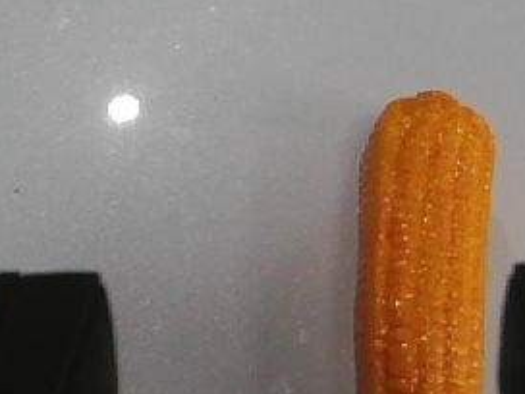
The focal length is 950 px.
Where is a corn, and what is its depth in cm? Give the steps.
Pixel: (427, 170)
Edges: (357, 300), (482, 305)
Apparent size = sqrt((482 - 357)^2 + (305 - 300)^2) = 125 px
Real size ≈ 3.9 cm
Distance from the camera = focal length * real size / apparent size = 950 * 3.9 / 125 = 29.6 cm
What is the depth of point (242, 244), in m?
0.345
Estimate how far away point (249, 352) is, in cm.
32.3
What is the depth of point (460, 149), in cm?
32.0
